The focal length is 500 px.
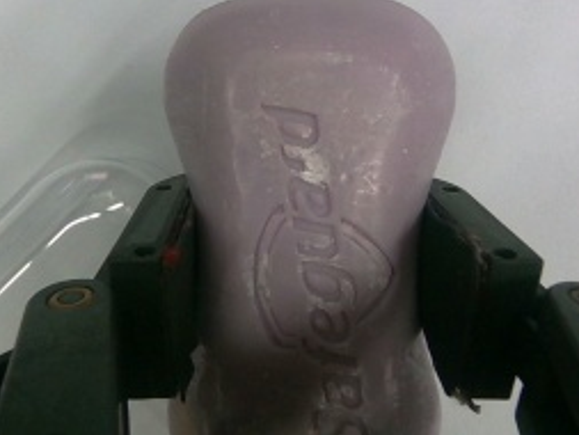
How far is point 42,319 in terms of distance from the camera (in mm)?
62

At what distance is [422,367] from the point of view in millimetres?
81

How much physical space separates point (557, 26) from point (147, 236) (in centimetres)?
13.3

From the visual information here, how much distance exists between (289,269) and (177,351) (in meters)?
0.021

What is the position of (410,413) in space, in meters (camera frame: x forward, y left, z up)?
(0.077, -0.018, -0.029)

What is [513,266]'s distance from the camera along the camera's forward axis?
2.73 inches

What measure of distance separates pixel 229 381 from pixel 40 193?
0.099m

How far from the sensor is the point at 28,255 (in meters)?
0.143

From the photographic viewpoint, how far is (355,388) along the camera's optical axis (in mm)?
73

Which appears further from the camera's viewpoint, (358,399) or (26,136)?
(26,136)

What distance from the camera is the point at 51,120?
0.140 metres

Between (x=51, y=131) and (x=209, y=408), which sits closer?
(x=209, y=408)

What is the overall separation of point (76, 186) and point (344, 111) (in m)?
0.102

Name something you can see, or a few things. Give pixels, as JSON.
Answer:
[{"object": "clear plastic tray", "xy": [35, 266]}]

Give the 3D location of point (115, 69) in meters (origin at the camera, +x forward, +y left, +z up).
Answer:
(0.140, 0.051, 0.043)

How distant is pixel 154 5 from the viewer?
0.139m

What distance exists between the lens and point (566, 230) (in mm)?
149
